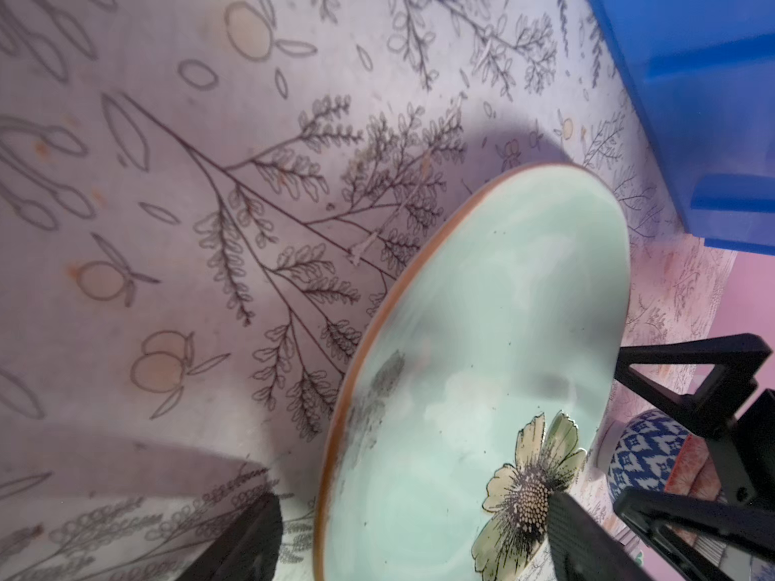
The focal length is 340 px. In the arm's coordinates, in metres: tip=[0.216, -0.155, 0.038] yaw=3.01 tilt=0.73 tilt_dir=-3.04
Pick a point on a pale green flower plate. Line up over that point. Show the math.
Pale green flower plate: at (479, 381)
Going straight down, the gripper lands at: (372, 473)
Offset right in the image ≈ 0.055 m
Offset up in the image ≈ 0.010 m
Image right, in the arm's axes = (cos(yaw), sin(yaw)) = (cos(3.01), sin(3.01)) = (-0.991, 0.131)
Image up, in the arm's axes = (-sin(yaw), cos(yaw)) = (-0.131, -0.991)
Move = offset right × image right + offset up × image up = 0.055 × (-0.991, 0.131) + 0.010 × (-0.131, -0.991) = (-0.056, -0.003) m
Target = tip + move = (0.216, -0.155) + (-0.056, -0.003) = (0.160, -0.158) m
Distance to move = √((-0.056)² + (-0.003)²) = 0.056 m
Lined up to begin with (within 0.02 m)? 0.056 ≥ 0.02, so no
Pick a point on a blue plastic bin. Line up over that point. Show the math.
Blue plastic bin: at (771, 89)
Going straight down, the gripper lands at: (372, 473)
Offset right in the image ≈ 0.170 m
Offset up in the image ≈ 0.118 m
Image right, in the arm's axes = (cos(yaw), sin(yaw)) = (cos(3.01), sin(3.01)) = (-0.991, 0.131)
Image up, in the arm's axes = (-sin(yaw), cos(yaw)) = (-0.131, -0.991)
Move = offset right × image right + offset up × image up = 0.170 × (-0.991, 0.131) + 0.118 × (-0.131, -0.991) = (-0.184, -0.095) m
Target = tip + move = (0.216, -0.155) + (-0.184, -0.095) = (0.032, -0.250) m
Distance to move = √((-0.184)² + (-0.095)²) = 0.207 m
Lined up to begin with (within 0.02 m)? 0.207 ≥ 0.02, so no
